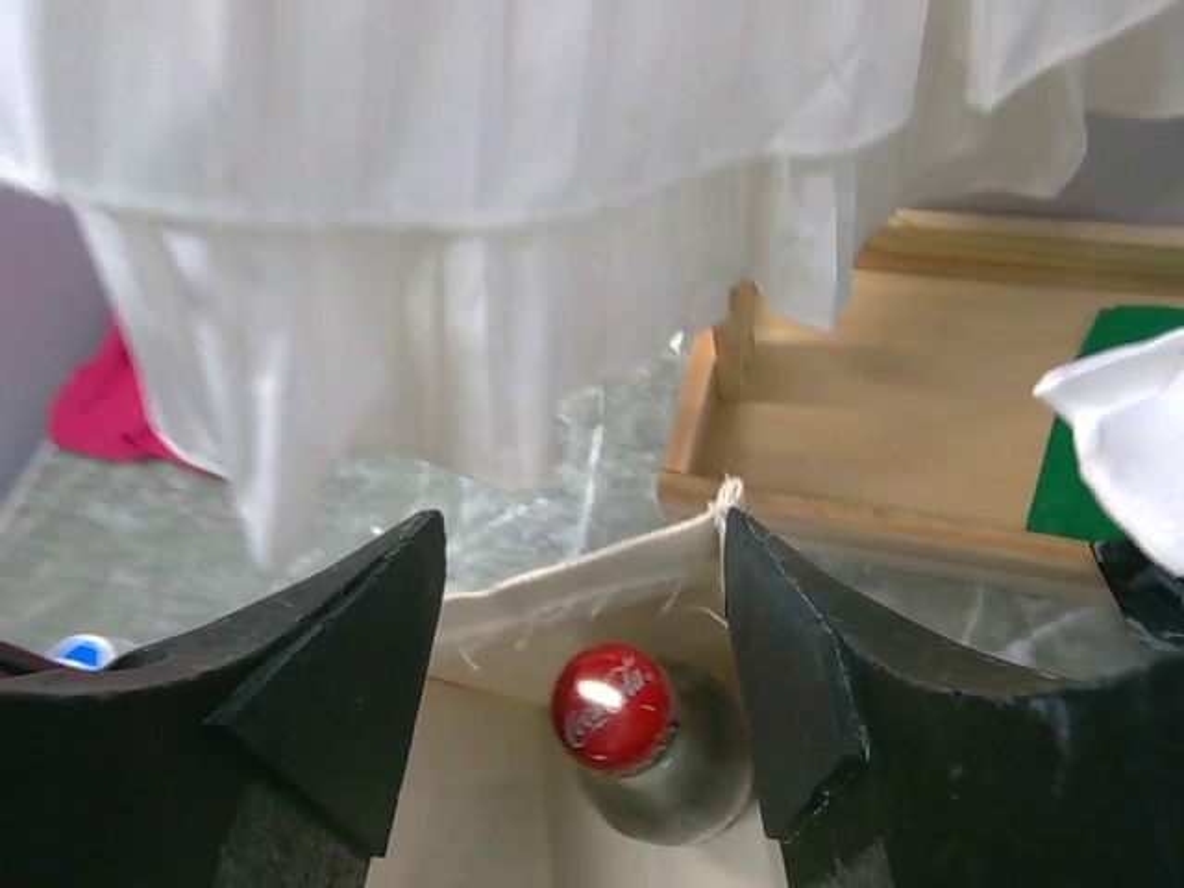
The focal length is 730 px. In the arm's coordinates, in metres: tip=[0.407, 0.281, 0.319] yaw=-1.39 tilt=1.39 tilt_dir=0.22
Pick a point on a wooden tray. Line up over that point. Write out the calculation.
Wooden tray: pixel (885, 439)
Spot straight below the gripper: (653, 648)
Error right in the image ~ 0.126 m
Error up in the image ~ 0.175 m
Image right, in the arm's axes = (cos(yaw), sin(yaw)) = (cos(-1.39), sin(-1.39)) = (0.180, -0.984)
Image up, in the arm's axes = (-sin(yaw), cos(yaw)) = (0.984, 0.180)
Move = error right * image right + error up * image up = 0.126 * (0.180, -0.984) + 0.175 * (0.984, 0.180) = (0.195, -0.092) m
New position = tip + move = (0.407, 0.281) + (0.195, -0.092) = (0.602, 0.189) m
Length of the move = sqrt(0.195**2 + (-0.092)**2) = 0.216 m
Lined up to begin with (within 0.02 m)? 0.216 >= 0.02, so no
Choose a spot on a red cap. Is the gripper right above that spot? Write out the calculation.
Red cap: pixel (611, 698)
Spot straight below the gripper: (653, 648)
Error right in the image ~ 0.002 m
Error up in the image ~ -0.029 m
Image right, in the arm's axes = (cos(yaw), sin(yaw)) = (cos(-1.39), sin(-1.39)) = (0.180, -0.984)
Image up, in the arm's axes = (-sin(yaw), cos(yaw)) = (0.984, 0.180)
Move = error right * image right + error up * image up = 0.002 * (0.180, -0.984) + (-0.029) * (0.984, 0.180) = (-0.028, -0.007) m
New position = tip + move = (0.407, 0.281) + (-0.028, -0.007) = (0.379, 0.274) m
Length of the move = sqrt((-0.028)**2 + (-0.007)**2) = 0.029 m
Lined up (within 0.02 m)? 0.029 >= 0.02, so no
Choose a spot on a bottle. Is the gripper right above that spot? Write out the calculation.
Bottle: pixel (652, 729)
Spot straight below the gripper: (653, 648)
Error right in the image ~ 0.010 m
Error up in the image ~ -0.035 m
Image right, in the arm's axes = (cos(yaw), sin(yaw)) = (cos(-1.39), sin(-1.39)) = (0.180, -0.984)
Image up, in the arm's axes = (-sin(yaw), cos(yaw)) = (0.984, 0.180)
Move = error right * image right + error up * image up = 0.010 * (0.180, -0.984) + (-0.035) * (0.984, 0.180) = (-0.033, -0.016) m
New position = tip + move = (0.407, 0.281) + (-0.033, -0.016) = (0.374, 0.265) m
Length of the move = sqrt((-0.033)**2 + (-0.016)**2) = 0.037 m
Lined up (within 0.02 m)? 0.037 >= 0.02, so no
